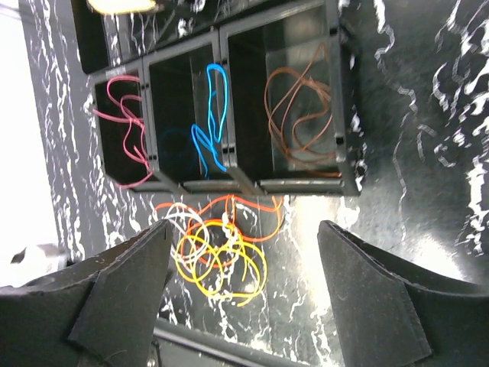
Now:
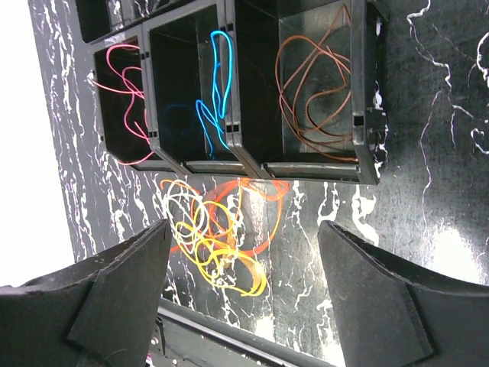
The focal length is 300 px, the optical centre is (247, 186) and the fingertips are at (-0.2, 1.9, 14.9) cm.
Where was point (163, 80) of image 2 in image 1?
[161, 108]
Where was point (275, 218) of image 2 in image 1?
[269, 232]
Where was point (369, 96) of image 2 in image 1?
[347, 119]
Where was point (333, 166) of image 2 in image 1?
[320, 181]
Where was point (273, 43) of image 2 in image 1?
[261, 75]
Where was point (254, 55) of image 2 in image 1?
[246, 85]
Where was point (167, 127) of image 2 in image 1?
[165, 150]
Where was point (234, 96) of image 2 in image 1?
[229, 121]
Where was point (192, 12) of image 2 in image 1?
[191, 49]
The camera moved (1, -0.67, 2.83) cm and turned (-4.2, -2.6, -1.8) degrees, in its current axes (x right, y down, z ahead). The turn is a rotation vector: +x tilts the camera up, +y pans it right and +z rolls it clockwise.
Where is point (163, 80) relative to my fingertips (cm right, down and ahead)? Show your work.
In image 1: (161, 108)
Lens distortion: small
With the camera's turn undone = (161, 108) rotated by (4.2, 2.6, 1.8) degrees = (177, 83)
Disparity in x = 177 − 163 = 14 px
Pixels from centre = 177 − 247 = -70 px
Depth = (focal length × move right − pixels from centre × move ahead) / disparity = (300 × 1 − (-70) × 2.83) / 14 = (300 − (-198.1)) / 14 = 498.1 / 14 = 35.6 cm
Right of the camera ≈ -10.1 cm
Down from the camera ≈ -12.7 cm
From the fingertips = (right, down, depth) − fingertips = (-10.1, -12.7, 35.6) − (-0.2, 1.9, 14.9) = (-9.9, -14.6, 20.7) cm
Would the fingertips close on that exact spot? no
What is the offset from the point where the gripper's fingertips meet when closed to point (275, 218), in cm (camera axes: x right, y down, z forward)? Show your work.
In image 1: (269, 232)
Lens distortion: small
With the camera's turn undone = (269, 232) rotated by (4.2, 2.6, 1.8) degrees = (281, 211)
Disparity in y = 211 − 218 = -7 px, too small to triangulate
Depth by eye ≈ 36.6 cm
Right of the camera = (x − centre x) × depth / focal length = (275 − 247) × 36.6 / 300 = 3.4 cm
Down from the camera = (y − centre y) × depth / focal length = (218 − 186) × 36.6 / 300 = 3.9 cm
From the fingertips = (right, down, depth) − fingertips = (3.4, 3.9, 36.6) − (-0.2, 1.9, 14.9) = (3.6, 2.0, 21.7) cm
Would the fingertips close on that exact spot? no
